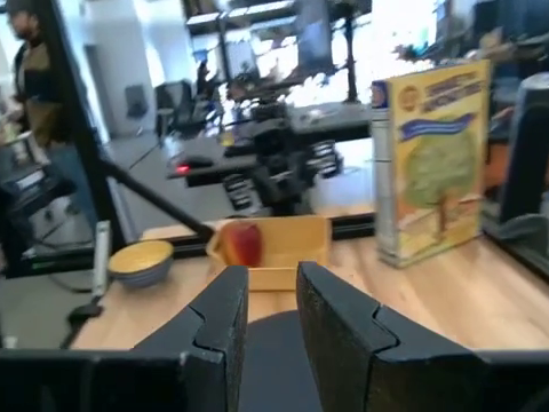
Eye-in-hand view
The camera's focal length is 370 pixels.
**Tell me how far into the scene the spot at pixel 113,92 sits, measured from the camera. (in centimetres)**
~473.5 cm

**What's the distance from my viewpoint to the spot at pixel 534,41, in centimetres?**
~422.4 cm

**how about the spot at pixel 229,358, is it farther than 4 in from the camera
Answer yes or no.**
No

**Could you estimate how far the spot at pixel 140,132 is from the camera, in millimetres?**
~4901 mm

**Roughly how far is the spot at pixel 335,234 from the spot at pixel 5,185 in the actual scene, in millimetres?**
~695 mm

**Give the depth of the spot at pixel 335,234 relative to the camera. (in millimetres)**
~777 mm

